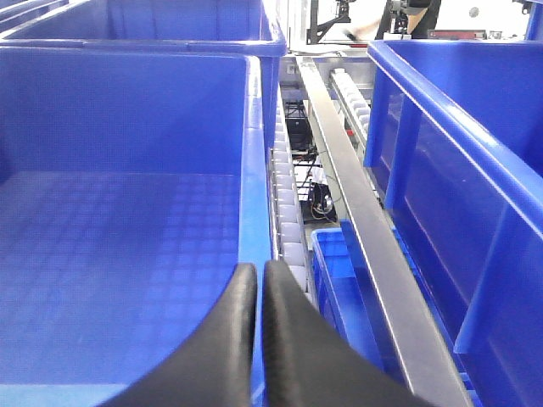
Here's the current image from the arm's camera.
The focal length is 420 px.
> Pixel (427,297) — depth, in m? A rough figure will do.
Around 0.39 m.
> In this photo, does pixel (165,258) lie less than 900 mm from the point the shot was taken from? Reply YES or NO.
YES
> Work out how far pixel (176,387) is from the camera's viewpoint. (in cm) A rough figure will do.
Close to 6 cm.
